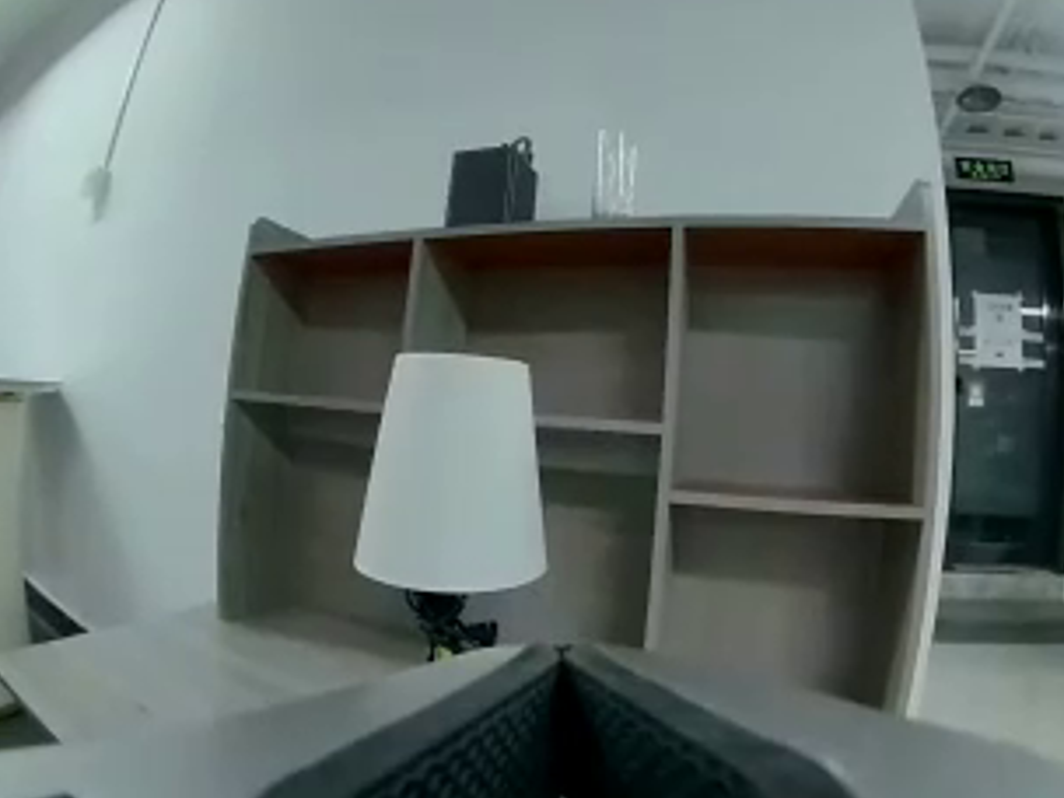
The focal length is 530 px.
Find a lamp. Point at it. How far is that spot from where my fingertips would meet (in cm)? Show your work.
Where the fingertips would meet: pixel (525, 640), depth ≈ 10.7 cm
Lamp: pixel (449, 481), depth ≈ 35.8 cm
Ahead = object depth - fingertip depth = 35.8 - 10.7 = 25.1 cm
Right of the fingertips ≈ -6.8 cm
Down from the fingertips ≈ 0.9 cm
Total distance = √(ahead² + right² + down²) = √(25.1² + (-6.8)² + 0.9²) = 26.0 cm
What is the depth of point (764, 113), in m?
0.627
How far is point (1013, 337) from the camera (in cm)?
270.4
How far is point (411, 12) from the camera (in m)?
0.844
